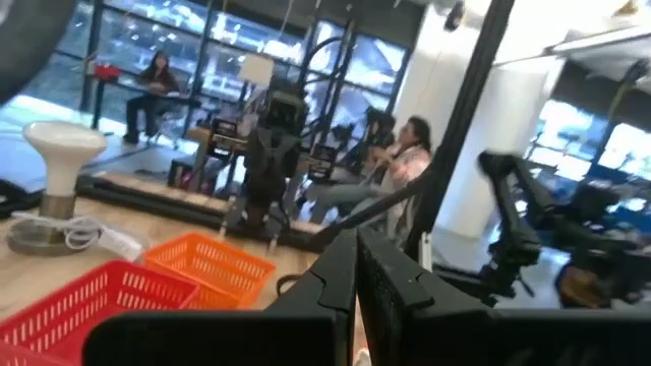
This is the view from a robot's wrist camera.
> Does the red basket at pixel (44, 333) sit on the left-hand side of the gripper in this picture? Return a boolean.
true
> Ignoring left-right and up-down, how far ahead of the fingers along the gripper's axis is the red basket at pixel (44, 333)?
about 14.4 centimetres
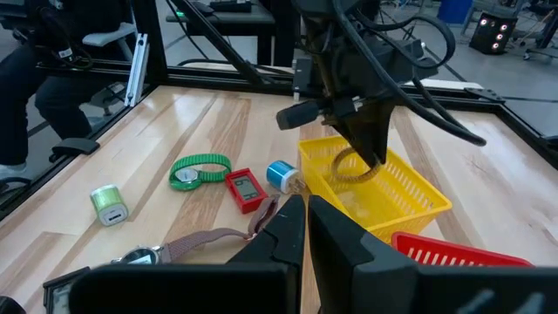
> Does the green watch at pixel (187, 178) sit on the left-hand side of the gripper in this picture? Return a boolean.
true
> Ignoring left-right and up-down, how far ahead of the fingers along the gripper's axis is the yellow basket at pixel (394, 203)?
about 21.3 centimetres
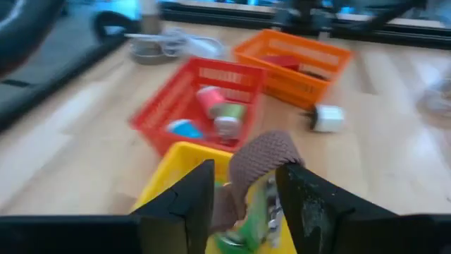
> Does the orange basket at pixel (292, 85) sit on the left-hand side of the gripper in this picture? Return a boolean.
false
> Ignoring left-right and up-down, how far ahead of the fingers along the gripper's axis is the orange basket at pixel (292, 85)?
about 21.3 centimetres
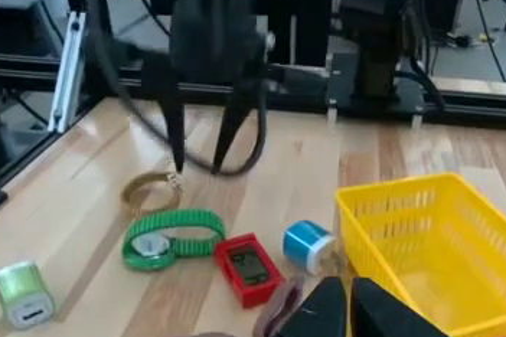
> Does the green watch at pixel (153, 249) sit on the left-hand side of the gripper in this picture? Return a boolean.
true
> Ignoring left-right and up-down, how far ahead of the fingers along the gripper's axis is the brown strap at pixel (134, 195)?
about 32.9 centimetres
